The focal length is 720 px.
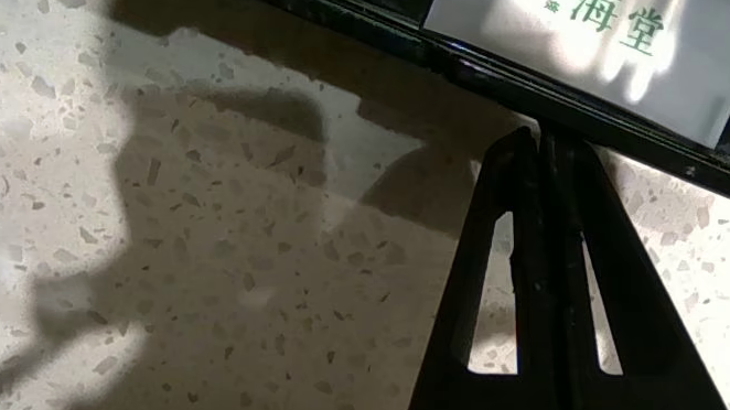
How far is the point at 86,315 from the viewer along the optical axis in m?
0.18

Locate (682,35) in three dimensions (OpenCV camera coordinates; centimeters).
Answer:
(6.5, -3.5, 13.7)

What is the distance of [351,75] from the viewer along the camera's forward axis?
165 mm

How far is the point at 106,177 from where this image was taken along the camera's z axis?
0.17m

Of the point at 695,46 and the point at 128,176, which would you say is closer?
the point at 695,46

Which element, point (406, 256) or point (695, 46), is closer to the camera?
point (695, 46)

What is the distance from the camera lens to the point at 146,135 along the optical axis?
16.8 centimetres

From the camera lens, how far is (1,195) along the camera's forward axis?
171 millimetres

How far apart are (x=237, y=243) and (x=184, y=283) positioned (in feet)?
0.05

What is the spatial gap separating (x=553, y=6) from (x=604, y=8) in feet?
0.04

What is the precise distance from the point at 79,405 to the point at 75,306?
25 millimetres

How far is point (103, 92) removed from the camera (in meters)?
0.17

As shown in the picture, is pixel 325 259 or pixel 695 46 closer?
pixel 695 46

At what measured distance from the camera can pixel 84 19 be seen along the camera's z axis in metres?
0.16

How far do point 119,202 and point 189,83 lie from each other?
0.103ft

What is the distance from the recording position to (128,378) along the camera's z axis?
0.18m

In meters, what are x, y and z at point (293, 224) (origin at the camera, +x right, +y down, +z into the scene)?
(-0.016, 0.004, 0.174)

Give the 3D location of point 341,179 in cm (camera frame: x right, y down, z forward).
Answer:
(-0.5, -0.6, 17.1)

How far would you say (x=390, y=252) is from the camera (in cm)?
17.6

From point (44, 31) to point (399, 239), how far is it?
8.9 centimetres

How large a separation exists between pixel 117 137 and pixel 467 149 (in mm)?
79
